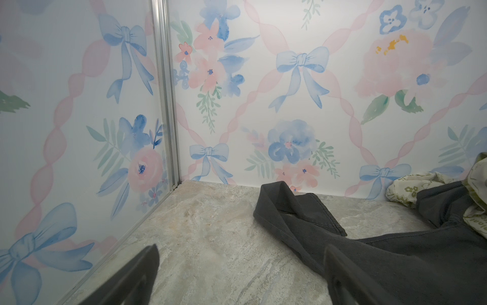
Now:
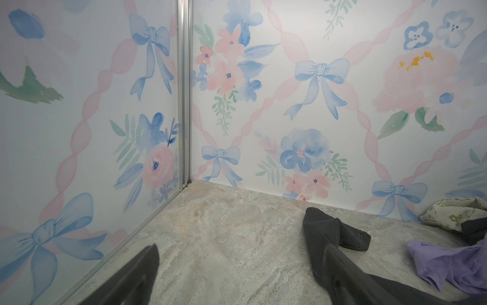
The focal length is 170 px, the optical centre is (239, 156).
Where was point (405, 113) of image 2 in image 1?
[386, 97]
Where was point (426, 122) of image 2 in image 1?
[406, 104]
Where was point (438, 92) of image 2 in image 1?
[415, 73]
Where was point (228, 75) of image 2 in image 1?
[210, 71]
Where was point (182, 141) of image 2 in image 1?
[168, 142]
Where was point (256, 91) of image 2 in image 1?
[239, 86]
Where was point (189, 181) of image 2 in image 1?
[180, 182]
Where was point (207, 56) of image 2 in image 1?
[187, 53]
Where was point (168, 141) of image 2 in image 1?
[153, 143]
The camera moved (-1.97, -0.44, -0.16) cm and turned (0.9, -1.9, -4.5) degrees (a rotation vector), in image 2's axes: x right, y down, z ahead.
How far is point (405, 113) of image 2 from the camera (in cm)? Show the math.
Match in image 1: (386, 97)
Lens distortion: small
With the camera's turn undone = (386, 97) rotated by (-0.9, 1.9, 4.5) degrees = (400, 110)
Parallax in x = 400 − 405 = -5 px, too small to triangulate
Depth ≈ 46.9 cm
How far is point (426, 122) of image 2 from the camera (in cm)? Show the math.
Match in image 1: (406, 104)
Lens distortion: small
With the camera's turn undone = (406, 104) rotated by (-0.9, 1.9, 4.5) degrees = (420, 119)
Parallax in x = 420 − 426 = -6 px, too small to triangulate
Depth ≈ 46.4 cm
